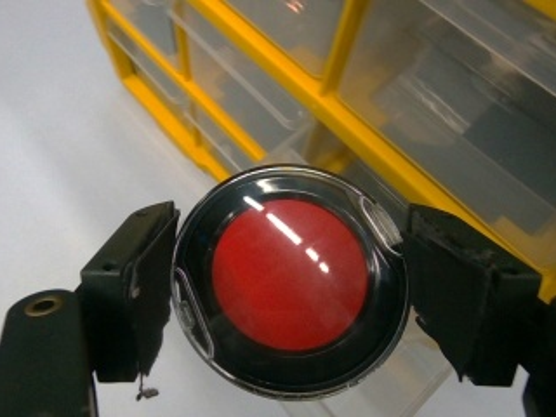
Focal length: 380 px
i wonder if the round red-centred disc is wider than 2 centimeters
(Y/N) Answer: Y
